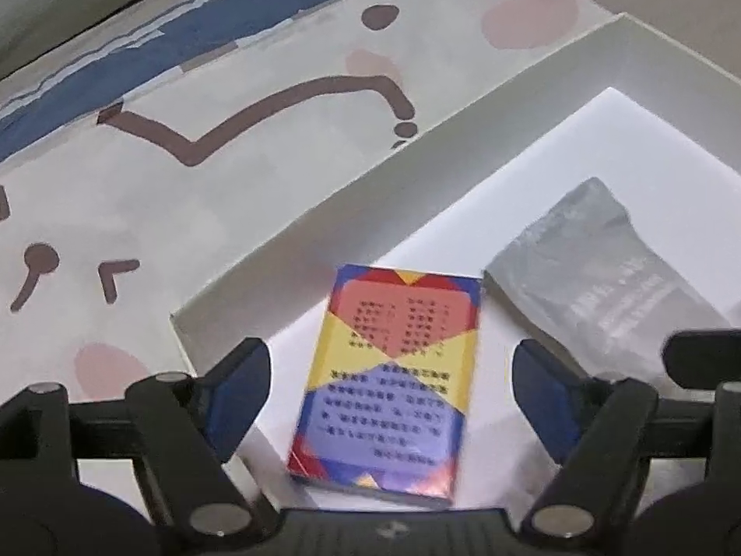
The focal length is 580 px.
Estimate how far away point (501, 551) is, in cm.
5.6
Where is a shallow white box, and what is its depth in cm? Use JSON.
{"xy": [393, 162], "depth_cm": 23.7}
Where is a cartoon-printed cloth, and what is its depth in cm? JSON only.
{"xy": [82, 193], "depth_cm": 27.6}
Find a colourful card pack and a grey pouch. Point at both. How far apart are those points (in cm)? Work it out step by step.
Colourful card pack: at (389, 380), depth ≈ 20.8 cm
Grey pouch: at (603, 279), depth ≈ 22.0 cm
Offset across the image ≈ 9.2 cm
Depth offset = 22.0 − 20.8 = 1.2 cm
Total distance = √(offset across the image² + depth offset²) = √(9.2² + 1.2²) = 9.3 cm
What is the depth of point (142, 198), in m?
0.280
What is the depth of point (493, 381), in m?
0.222
